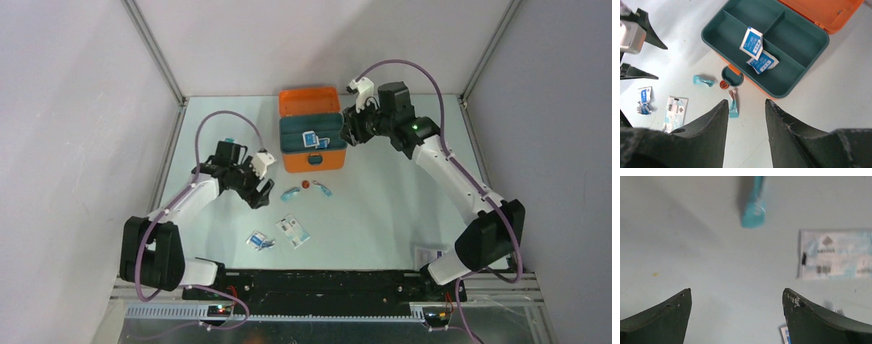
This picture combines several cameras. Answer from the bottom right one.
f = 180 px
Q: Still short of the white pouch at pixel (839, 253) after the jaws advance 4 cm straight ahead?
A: yes
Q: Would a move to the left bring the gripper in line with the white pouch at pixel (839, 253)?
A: no
